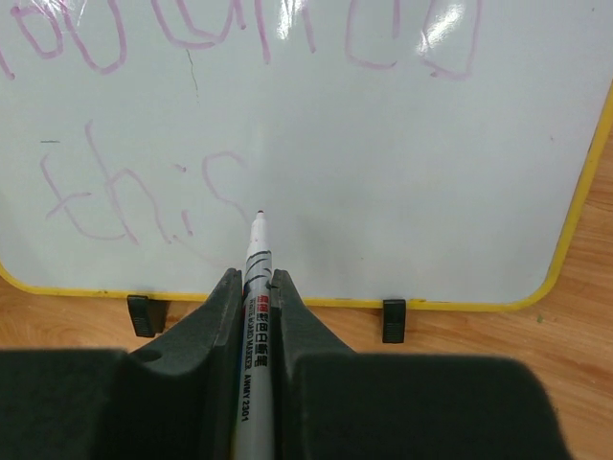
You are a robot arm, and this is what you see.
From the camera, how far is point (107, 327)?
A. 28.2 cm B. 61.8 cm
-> A
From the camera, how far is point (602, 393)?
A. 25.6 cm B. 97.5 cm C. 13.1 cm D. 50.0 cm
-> A
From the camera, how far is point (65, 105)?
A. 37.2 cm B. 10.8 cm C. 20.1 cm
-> C
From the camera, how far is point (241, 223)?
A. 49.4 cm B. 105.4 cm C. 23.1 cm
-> C
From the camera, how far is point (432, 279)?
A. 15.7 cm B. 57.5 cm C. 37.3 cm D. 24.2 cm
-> D
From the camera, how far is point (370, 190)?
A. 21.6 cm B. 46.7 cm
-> A
